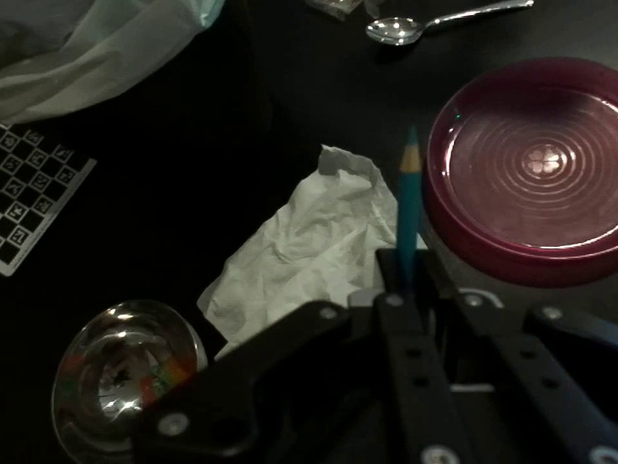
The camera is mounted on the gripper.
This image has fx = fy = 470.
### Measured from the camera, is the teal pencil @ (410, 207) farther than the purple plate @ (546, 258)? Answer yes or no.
no

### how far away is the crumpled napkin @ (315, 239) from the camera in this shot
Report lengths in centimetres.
41.6cm

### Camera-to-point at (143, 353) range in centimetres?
38.0cm

